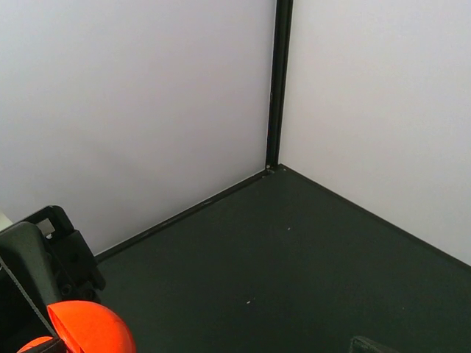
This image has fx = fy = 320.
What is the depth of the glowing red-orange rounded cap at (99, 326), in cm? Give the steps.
Physical size ~ 2.5 cm
Edges: (54, 326), (126, 326)
Size in pixels = 126 - 54 = 72 px
Depth = focal length * physical size / size in pixels = 320 * 2.5 / 72 = 11.1 cm
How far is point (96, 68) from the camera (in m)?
0.61
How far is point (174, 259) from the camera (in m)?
0.71
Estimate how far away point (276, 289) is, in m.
0.63
